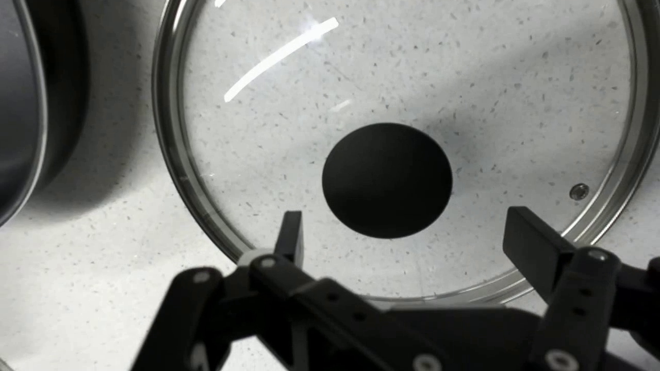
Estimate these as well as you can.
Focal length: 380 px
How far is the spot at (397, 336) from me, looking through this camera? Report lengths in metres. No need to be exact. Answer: The spot at (397, 336) sits about 0.08 m away.
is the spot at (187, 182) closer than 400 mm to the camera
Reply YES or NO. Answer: YES
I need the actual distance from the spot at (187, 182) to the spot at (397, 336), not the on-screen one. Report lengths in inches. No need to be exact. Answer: Estimated: 8 in.
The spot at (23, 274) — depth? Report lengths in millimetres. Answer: 333 mm, roughly.
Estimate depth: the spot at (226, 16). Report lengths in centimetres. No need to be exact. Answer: 21 cm, roughly.
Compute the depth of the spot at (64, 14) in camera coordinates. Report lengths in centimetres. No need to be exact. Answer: 19 cm.
